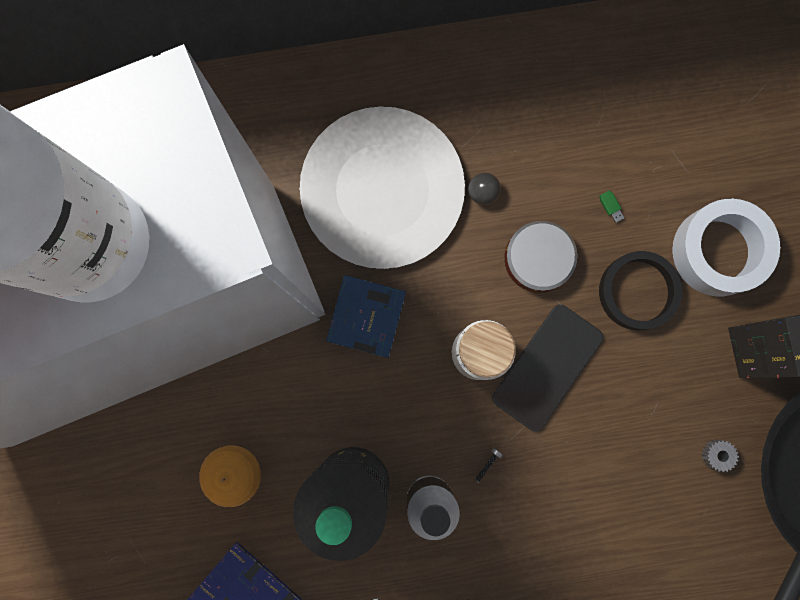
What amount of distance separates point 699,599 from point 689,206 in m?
0.478

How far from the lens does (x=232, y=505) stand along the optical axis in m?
0.975

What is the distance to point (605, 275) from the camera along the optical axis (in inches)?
40.49

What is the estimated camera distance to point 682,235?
102.1 centimetres

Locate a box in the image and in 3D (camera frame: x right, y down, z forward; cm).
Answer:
(366, 316), at (-4.0, 2.0, 101.7)

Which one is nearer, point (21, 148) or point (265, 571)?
point (21, 148)

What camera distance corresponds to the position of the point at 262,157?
1.064 m

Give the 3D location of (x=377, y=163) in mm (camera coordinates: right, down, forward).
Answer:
(-28, -171, 1059)

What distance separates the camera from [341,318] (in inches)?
40.02

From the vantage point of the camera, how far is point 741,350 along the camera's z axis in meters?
1.014

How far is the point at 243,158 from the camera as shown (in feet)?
2.444

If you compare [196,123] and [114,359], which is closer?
[196,123]

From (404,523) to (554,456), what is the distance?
0.653 ft

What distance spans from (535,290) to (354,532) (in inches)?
16.03

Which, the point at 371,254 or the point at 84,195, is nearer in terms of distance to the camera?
the point at 84,195

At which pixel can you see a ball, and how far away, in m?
(484, 188), 1.020 m

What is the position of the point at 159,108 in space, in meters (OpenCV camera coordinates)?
(-0.175, -0.139, 0.615)

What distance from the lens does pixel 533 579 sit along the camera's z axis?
3.325ft

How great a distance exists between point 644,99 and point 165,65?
667mm
